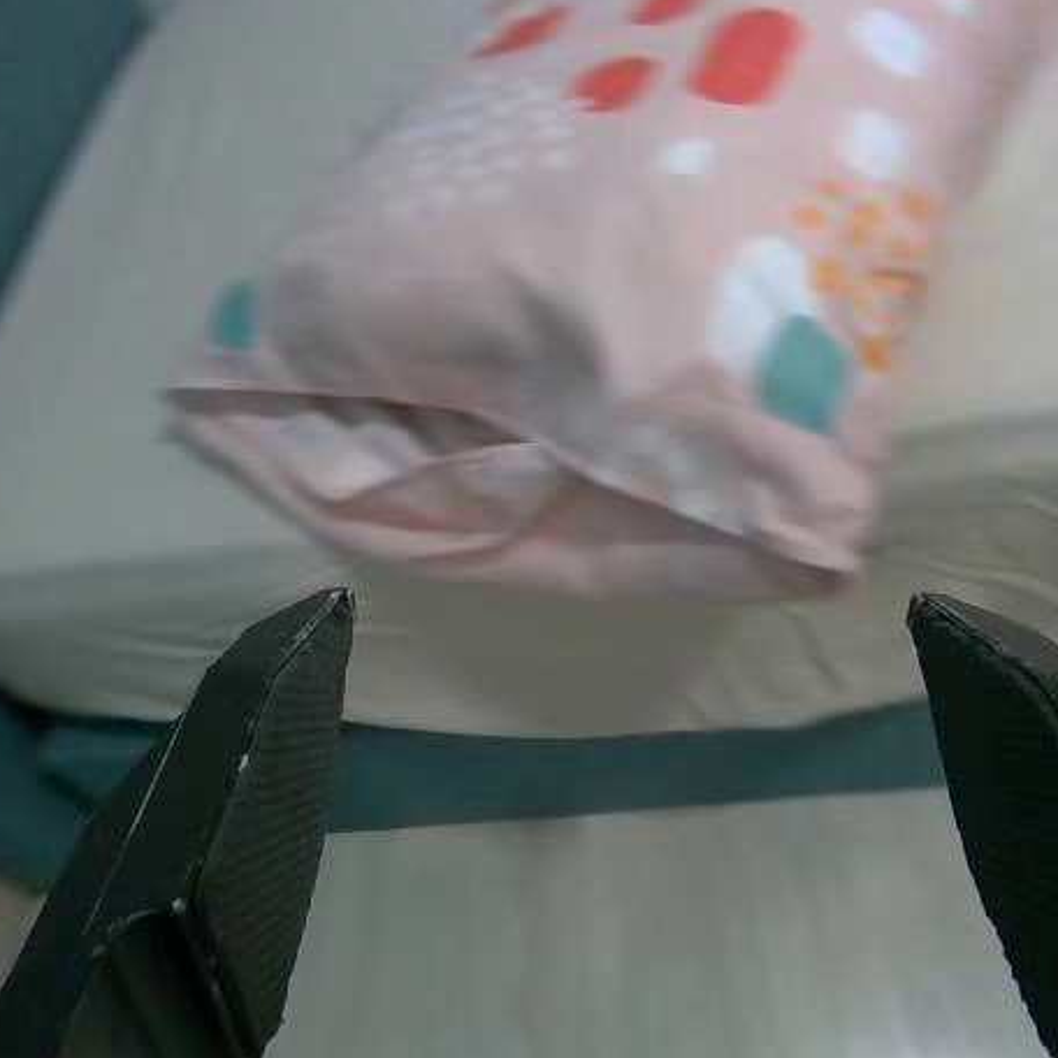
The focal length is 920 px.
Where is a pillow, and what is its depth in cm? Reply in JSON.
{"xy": [574, 339], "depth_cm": 43.5}
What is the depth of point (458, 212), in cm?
47.7
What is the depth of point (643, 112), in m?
0.470
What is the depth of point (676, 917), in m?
0.796
